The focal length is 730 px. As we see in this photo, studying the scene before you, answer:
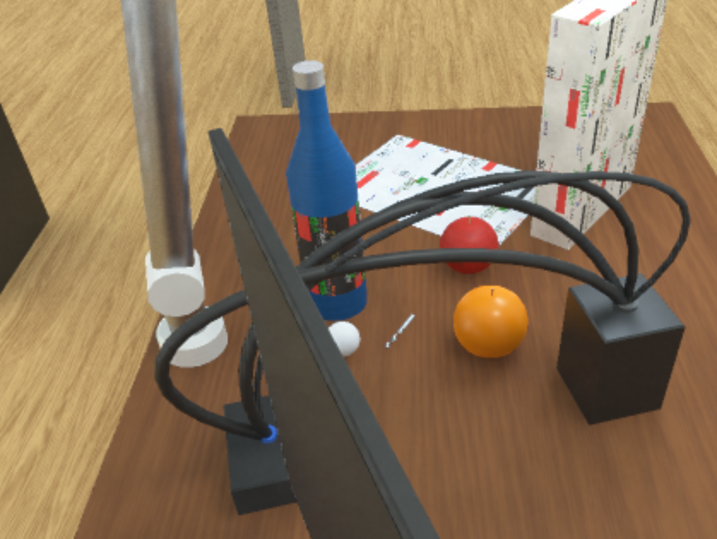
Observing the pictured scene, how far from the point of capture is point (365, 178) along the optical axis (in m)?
1.145

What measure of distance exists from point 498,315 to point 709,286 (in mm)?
309

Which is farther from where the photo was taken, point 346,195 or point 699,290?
point 699,290

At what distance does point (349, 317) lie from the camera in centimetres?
89.0

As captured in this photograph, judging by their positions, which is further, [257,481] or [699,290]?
[699,290]

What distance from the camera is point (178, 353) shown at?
0.827m

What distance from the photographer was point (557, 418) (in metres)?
0.741

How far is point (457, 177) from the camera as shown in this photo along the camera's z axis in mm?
1130

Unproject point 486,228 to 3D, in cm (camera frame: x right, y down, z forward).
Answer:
(16.0, -5.1, 90.8)

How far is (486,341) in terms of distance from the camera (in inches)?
30.50

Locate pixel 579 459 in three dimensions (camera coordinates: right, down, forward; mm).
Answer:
(217, 186, 698)

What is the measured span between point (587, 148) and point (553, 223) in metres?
0.266

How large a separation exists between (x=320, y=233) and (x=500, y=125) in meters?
0.564

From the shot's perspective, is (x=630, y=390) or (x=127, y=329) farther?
(x=127, y=329)

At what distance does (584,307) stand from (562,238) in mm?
281

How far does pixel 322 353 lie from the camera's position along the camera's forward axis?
268mm

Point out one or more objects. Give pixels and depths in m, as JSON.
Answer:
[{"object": "box", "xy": [598, 93], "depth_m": 0.848}, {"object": "bottle", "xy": [324, 194], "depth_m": 0.779}]

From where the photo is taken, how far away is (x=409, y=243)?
1.002 m
